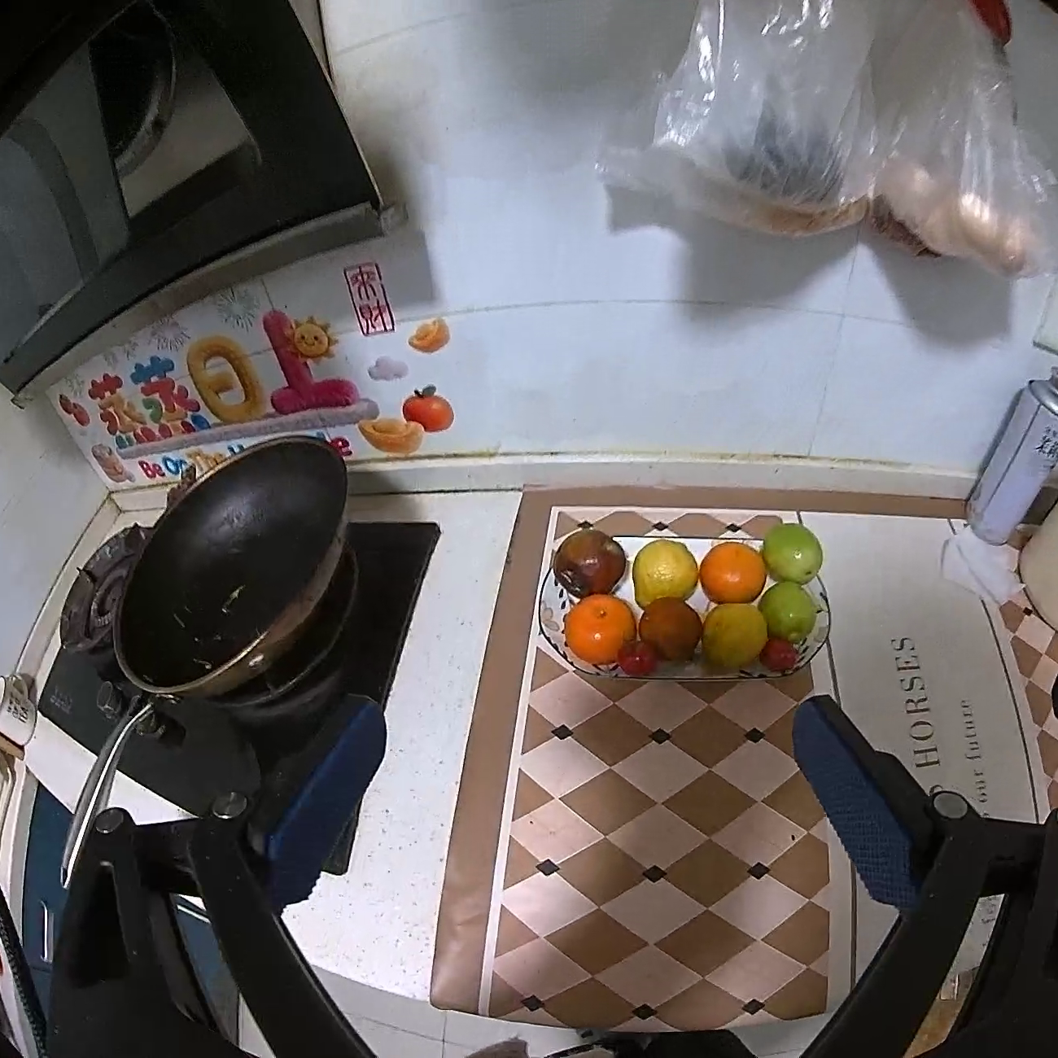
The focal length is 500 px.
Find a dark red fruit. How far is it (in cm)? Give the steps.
Position in the image: (589, 562)
Endpoints: (561, 543), (616, 585)
Span in the image = √((616 − 561)² + (585 − 543)²) = 69 px
Real span ≈ 6.3 cm
Depth = focal length × real span / span in the image = 500 × 6.3 / 69 = 45.7 cm
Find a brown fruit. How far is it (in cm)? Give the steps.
Position in the image: (671, 627)
Endpoints: (640, 618), (699, 639)
Span in the image = √((699 − 640)² + (639 − 618)²) = 63 px
Real span ≈ 5.4 cm
Depth = focal length × real span / span in the image = 500 × 5.4 / 63 = 42.9 cm
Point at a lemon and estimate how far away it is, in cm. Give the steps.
Position in the image: (665, 572)
Endpoints: (632, 576), (697, 565)
Span in the image = √((697 − 632)² + (576 − 565)²) = 66 px
Real span ≈ 6.0 cm
Depth = focal length × real span / span in the image = 500 × 6.0 / 66 = 45.5 cm
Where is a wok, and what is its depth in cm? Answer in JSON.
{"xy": [233, 562], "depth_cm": 47.5}
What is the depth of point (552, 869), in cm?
33.4
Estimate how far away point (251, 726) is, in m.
0.41
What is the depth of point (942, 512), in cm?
53.7
